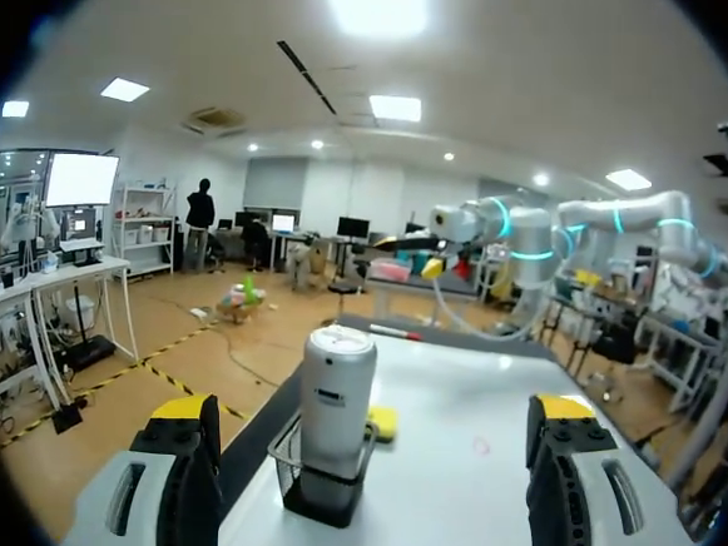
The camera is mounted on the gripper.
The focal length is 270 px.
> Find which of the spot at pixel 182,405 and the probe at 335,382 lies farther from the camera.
The probe at 335,382.
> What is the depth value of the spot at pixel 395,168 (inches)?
~195.6 inches.
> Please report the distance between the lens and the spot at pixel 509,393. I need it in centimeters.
~43.9 centimeters.
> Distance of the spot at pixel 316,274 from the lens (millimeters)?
~4024 millimeters.
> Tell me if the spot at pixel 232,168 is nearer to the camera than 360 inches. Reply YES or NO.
YES.
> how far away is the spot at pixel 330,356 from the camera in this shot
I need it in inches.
~5.9 inches.
